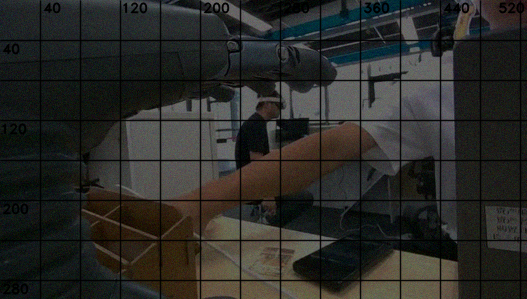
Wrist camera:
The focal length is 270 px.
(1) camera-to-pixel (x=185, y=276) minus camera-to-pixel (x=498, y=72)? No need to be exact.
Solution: Approximately 10 centimeters.
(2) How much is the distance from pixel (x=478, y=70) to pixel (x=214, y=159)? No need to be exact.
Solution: Approximately 52 centimeters.
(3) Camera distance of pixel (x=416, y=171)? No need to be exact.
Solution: Approximately 163 centimeters.
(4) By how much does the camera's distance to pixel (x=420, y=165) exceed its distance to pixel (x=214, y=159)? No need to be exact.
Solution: Approximately 101 centimeters.
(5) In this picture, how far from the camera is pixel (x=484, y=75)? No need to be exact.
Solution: Approximately 14 centimeters.
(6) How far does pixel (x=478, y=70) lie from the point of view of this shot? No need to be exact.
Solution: Approximately 14 centimeters.
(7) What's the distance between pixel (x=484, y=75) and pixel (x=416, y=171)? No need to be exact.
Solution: Approximately 170 centimeters.
